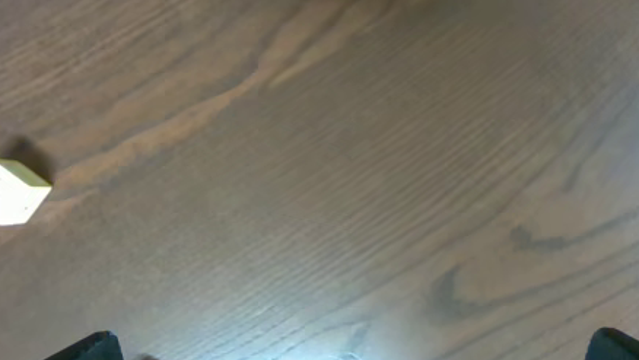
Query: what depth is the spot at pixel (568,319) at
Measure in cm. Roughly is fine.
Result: 34 centimetres
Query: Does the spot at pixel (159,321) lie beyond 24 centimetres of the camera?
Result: Yep
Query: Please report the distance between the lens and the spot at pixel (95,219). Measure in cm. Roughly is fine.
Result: 34 centimetres
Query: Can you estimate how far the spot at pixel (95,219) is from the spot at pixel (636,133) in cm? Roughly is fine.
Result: 40 centimetres
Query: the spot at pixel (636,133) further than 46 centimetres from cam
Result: Nope
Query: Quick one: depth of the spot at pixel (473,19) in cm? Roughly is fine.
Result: 35 centimetres
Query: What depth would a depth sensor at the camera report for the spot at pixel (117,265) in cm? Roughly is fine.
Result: 34 centimetres
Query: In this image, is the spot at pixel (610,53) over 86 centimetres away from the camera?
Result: Nope
